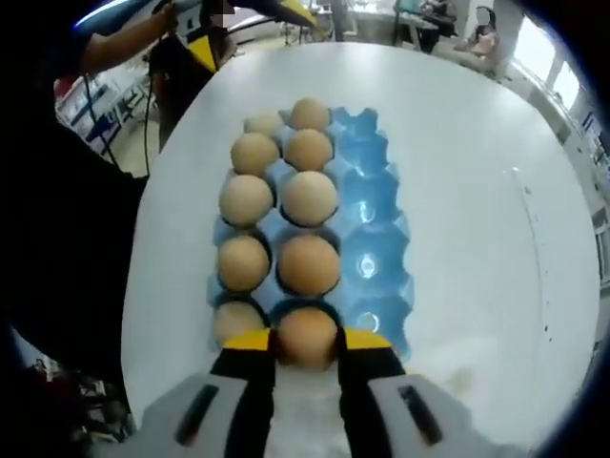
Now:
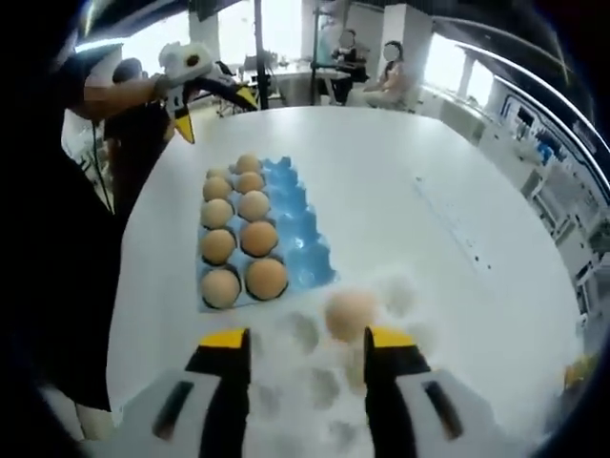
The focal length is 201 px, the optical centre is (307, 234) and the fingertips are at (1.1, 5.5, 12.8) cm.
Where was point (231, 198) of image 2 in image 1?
[273, 174]
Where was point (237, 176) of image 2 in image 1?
[291, 133]
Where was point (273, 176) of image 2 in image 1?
[348, 137]
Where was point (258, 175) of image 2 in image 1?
[324, 135]
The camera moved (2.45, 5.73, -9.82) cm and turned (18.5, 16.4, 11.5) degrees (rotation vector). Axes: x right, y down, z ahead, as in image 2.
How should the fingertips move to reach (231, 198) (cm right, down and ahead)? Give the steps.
Match in image 1: (273, 174)
Lens distortion: small
Without the rotation = (273, 174) rotated by (-18.5, -16.4, -11.5) degrees = (206, 253)
Parallax in y = 253 − 198 = 55 px
Pixels from centre = 253 − 234 = 19 px
Depth = (focal length × move down − pixels from centre × move ahead) ÷ parallax = (201 × 5.73 − 19 × (-9.82)) ÷ 55 = (1151.73 − (-186.58)) ÷ 55 = 1338.31 ÷ 55 = 24.3 cm
Right of the camera ≈ -9.9 cm
Down from the camera ≈ -4.6 cm
Offset = (right, down, depth) − fingertips = (-9.9, -4.6, 24.3) − (1.1, 5.5, 12.8) = (-11.0, -10.1, 11.5) cm
Between the fingers? no
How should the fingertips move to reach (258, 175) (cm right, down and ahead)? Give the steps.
Match in image 1: (324, 135)
Lens distortion: small
Without the rotation = (324, 135) rotated by (-18.5, -16.4, -11.5) degrees = (254, 209)
Parallax in y = 209 − 175 = 34 px
Pixels from centre = 209 − 234 = -25 px
Depth = (focal length × move down − pixels from centre × move ahead) ÷ parallax = (201 × 5.73 − (-25) × (-9.82)) ÷ 34 = (1151.73 − 245.5) ÷ 34 = 906.23 ÷ 34 = 26.7 cm
Right of the camera ≈ -6.8 cm
Down from the camera ≈ -8.3 cm
Offset = (right, down, depth) − fingertips = (-6.8, -8.3, 26.7) − (1.1, 5.5, 12.8) = (-7.9, -13.8, 13.9) cm
Between the fingers? no
